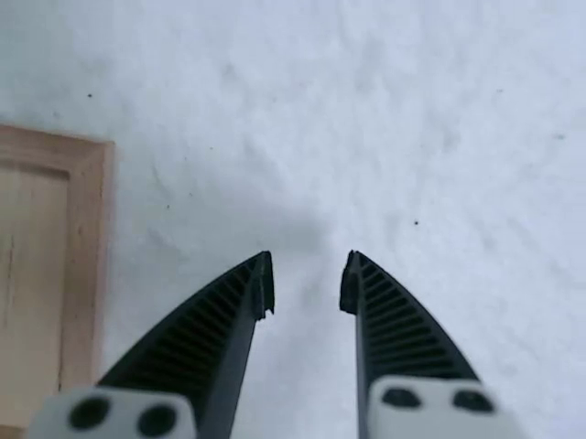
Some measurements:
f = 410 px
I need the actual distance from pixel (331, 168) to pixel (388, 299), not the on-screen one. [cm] 4.5
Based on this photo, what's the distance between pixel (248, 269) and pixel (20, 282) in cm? 8.0
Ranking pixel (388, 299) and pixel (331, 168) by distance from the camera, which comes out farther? pixel (331, 168)
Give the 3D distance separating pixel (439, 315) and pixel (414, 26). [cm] 9.1
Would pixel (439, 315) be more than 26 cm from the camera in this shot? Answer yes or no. No
